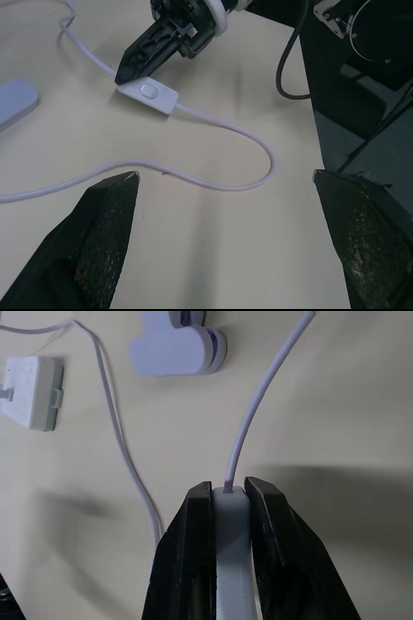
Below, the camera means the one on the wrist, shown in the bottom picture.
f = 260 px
**What depth does the camera see the surface at x=170, y=364 at in inches?**
6.2

**What distance is the surface at x=217, y=522 from the camera at in inches?**
3.3

**Work out how far the switch @ x=231, y=568 is from the camera's viewpoint. In inches, please.**
3.3

**Estimate how far from the lens the surface at x=195, y=364 is. In inches, please.**
5.7

